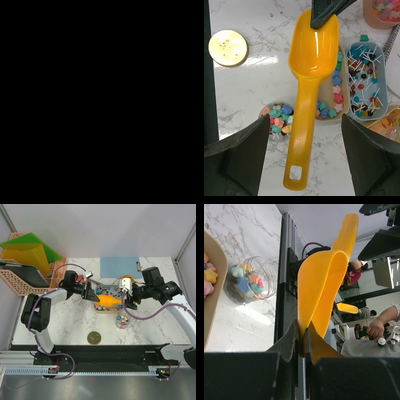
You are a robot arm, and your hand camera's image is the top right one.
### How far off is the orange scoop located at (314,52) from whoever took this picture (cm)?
23 centimeters

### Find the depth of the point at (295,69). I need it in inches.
8 inches

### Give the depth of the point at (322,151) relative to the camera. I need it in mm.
399 millimeters

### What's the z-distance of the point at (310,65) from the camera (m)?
0.22 meters

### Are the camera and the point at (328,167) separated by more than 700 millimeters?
nope

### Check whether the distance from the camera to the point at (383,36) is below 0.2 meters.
nope

